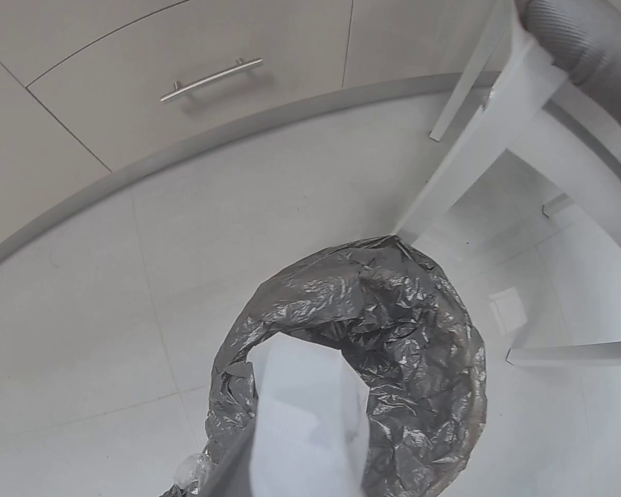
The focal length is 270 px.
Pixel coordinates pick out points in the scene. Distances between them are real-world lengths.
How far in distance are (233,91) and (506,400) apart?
745mm

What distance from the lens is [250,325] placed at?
199 millimetres

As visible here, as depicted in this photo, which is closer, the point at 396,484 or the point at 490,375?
the point at 396,484

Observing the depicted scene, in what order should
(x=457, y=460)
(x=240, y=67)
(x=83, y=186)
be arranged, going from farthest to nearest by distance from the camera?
(x=83, y=186) > (x=240, y=67) > (x=457, y=460)

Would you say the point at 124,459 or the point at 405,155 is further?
the point at 405,155

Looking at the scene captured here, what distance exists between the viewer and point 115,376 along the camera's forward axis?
397 millimetres

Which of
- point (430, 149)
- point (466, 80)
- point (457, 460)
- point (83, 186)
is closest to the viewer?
point (457, 460)

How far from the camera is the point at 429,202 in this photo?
24.8cm

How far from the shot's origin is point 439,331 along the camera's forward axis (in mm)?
223

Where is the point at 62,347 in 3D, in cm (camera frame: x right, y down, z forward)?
(-53.1, 20.1, 40.4)

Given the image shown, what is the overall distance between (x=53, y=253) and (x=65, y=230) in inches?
2.57

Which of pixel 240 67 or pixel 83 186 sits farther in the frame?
pixel 83 186

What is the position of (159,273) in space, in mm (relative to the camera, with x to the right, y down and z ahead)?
(-291, 43, 469)

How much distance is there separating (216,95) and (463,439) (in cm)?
53.8

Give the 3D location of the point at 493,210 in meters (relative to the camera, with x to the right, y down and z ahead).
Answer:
(0.408, -0.091, 0.544)

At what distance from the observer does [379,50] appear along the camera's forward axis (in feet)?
1.370

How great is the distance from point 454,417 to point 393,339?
3.70 inches

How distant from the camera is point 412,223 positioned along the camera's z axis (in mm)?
292

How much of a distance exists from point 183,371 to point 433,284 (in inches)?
16.71

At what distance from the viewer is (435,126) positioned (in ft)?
1.903

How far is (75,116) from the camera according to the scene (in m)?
0.283

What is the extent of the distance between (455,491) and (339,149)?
0.729m

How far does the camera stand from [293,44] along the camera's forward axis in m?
0.358
